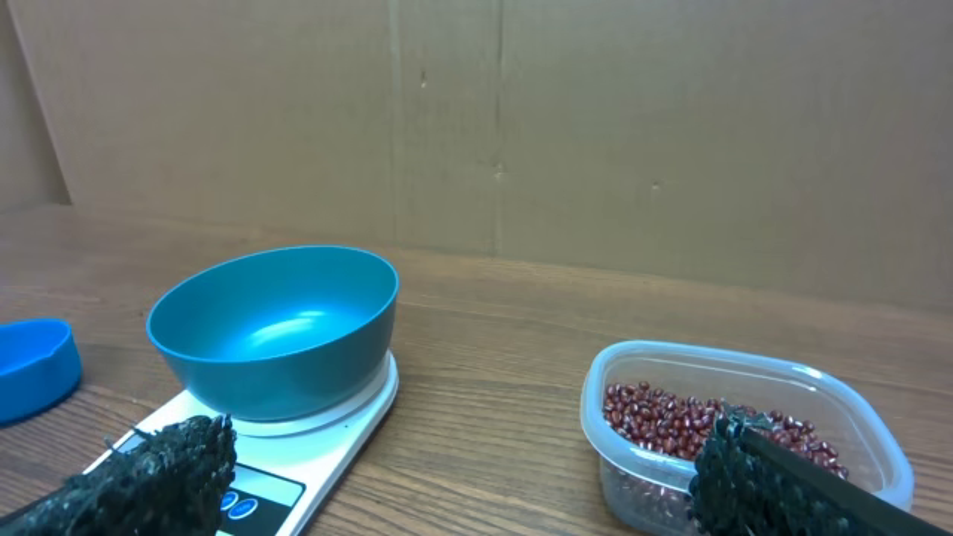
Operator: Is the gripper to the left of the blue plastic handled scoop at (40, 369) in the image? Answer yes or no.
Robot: no
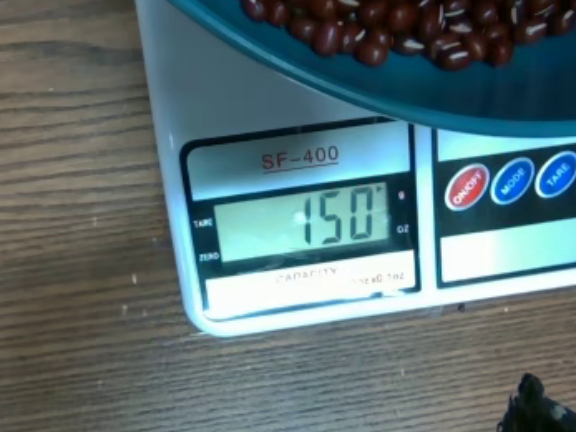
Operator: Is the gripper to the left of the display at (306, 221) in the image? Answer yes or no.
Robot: yes
